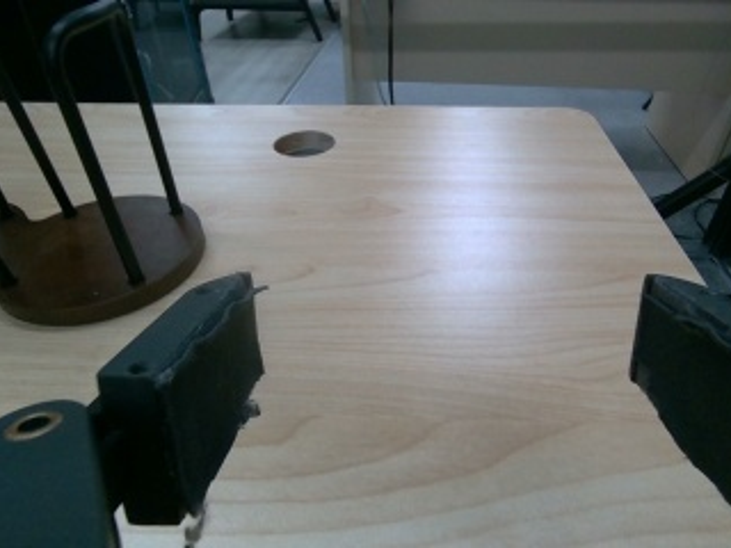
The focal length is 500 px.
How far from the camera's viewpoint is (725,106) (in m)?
1.433

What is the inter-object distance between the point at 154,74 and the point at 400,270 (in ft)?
5.529

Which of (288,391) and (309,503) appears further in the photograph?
(288,391)

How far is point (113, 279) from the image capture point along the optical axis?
0.263m

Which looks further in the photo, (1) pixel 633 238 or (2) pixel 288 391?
(1) pixel 633 238

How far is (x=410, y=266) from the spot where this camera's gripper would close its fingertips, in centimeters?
16.8

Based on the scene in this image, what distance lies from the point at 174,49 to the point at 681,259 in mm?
1938

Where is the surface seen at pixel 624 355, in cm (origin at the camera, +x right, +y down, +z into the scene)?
(12.0, 3.7, 22.0)

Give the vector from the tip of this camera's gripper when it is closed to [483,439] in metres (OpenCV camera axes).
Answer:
(0.029, 0.059, 0.081)

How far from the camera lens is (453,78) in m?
1.472

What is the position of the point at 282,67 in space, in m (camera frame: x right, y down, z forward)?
(-0.445, -1.121, 2.726)

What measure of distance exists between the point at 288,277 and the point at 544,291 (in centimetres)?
13.8

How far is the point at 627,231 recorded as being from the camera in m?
0.296

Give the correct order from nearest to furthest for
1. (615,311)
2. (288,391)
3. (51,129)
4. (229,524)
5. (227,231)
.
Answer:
(229,524), (288,391), (615,311), (227,231), (51,129)

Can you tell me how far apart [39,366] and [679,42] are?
5.424 ft

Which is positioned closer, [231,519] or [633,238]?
[231,519]

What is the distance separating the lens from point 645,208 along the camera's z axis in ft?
1.031

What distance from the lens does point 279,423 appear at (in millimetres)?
204

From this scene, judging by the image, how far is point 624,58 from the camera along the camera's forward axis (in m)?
1.370

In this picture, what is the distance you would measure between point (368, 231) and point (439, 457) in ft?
0.510

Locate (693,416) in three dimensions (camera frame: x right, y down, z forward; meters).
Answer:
(0.052, 0.023, 0.075)

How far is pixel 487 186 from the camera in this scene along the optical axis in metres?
0.345

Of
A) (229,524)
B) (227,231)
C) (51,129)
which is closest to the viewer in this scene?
(229,524)

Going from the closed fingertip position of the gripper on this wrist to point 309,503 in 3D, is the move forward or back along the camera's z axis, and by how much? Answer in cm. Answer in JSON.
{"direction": "forward", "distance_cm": 6.6}

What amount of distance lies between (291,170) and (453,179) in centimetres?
12.0

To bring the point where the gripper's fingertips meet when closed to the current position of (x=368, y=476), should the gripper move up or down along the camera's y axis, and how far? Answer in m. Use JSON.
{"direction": "down", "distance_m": 0.068}

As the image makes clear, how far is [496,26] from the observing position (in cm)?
136.6
